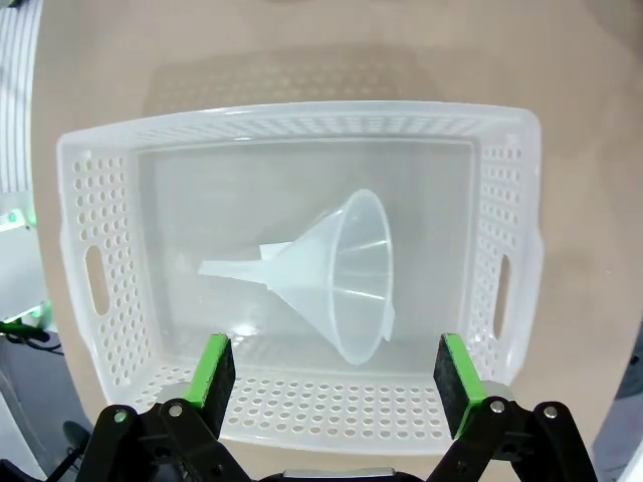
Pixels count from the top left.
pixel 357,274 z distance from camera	26.4 centimetres.
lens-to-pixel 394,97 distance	23.1 centimetres.
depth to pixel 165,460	8.6 centimetres.
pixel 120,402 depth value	23.8 centimetres.
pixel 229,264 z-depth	27.5 centimetres.
